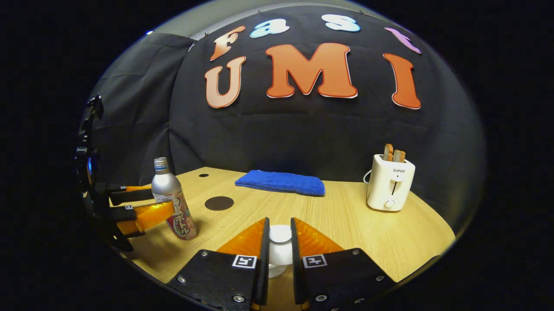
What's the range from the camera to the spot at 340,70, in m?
0.414 m
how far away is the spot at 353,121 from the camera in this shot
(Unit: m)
0.484 m
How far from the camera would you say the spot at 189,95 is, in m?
0.787 m
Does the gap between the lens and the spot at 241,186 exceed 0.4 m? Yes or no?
yes
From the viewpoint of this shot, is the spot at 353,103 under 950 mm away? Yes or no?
yes
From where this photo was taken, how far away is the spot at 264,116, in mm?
627 mm
